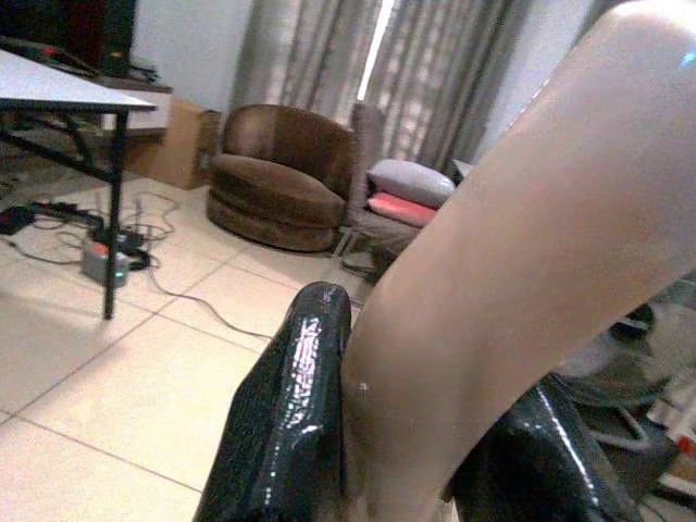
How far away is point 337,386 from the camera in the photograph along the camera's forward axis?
61mm

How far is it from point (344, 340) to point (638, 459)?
1176mm

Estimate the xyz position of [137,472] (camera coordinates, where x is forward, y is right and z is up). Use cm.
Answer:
(91.2, -43.9, -45.0)

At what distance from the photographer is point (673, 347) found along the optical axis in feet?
2.987

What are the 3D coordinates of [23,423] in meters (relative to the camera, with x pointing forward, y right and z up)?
(0.931, -0.689, -0.355)

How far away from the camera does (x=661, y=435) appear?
1.035 m

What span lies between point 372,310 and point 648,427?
50.01 inches

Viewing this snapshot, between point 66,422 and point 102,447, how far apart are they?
10.5cm

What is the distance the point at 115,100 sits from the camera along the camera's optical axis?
105.9 cm

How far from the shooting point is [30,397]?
3.236 feet

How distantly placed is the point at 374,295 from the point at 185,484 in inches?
40.65

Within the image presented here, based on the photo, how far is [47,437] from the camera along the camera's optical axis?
36.15 inches

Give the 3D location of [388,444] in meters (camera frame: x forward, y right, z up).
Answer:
(0.061, 0.006, -0.026)

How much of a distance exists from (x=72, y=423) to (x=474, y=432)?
114.6 centimetres

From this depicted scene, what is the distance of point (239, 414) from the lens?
0.186ft

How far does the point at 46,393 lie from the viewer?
1007mm

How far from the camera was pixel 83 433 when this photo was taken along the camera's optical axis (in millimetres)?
947
